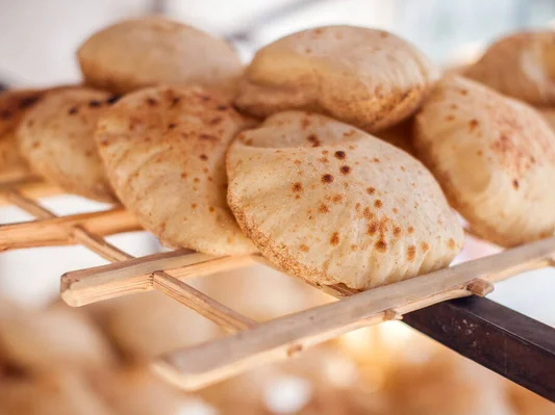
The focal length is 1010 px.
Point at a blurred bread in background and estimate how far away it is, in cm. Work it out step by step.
Position in the image: (156, 56)
Endpoints: (77, 52), (240, 60)
Apparent size = √((240 − 77)² + (60 − 52)²) = 163 px
Actual size ≈ 14.9 cm
Depth = focal length × actual size ÷ apparent size = 1010 × 14.9 ÷ 163 = 92.3 cm
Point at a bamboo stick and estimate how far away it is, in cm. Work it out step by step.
Position in the image: (140, 275)
Endpoints: (60, 289), (250, 256)
Apparent size = √((250 − 60)² + (289 − 256)²) = 193 px
Actual size ≈ 12.9 cm
Depth = focal length × actual size ÷ apparent size = 1010 × 12.9 ÷ 193 = 67.5 cm
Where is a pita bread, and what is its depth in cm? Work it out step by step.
Position in the image: (337, 203)
Endpoints: (227, 157), (458, 251)
Apparent size = √((458 − 227)² + (251 − 157)²) = 249 px
Actual size ≈ 17.5 cm
Depth = focal length × actual size ÷ apparent size = 1010 × 17.5 ÷ 249 = 71.0 cm
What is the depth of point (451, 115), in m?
0.816
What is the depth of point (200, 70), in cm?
91.6
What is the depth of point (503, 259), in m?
0.736
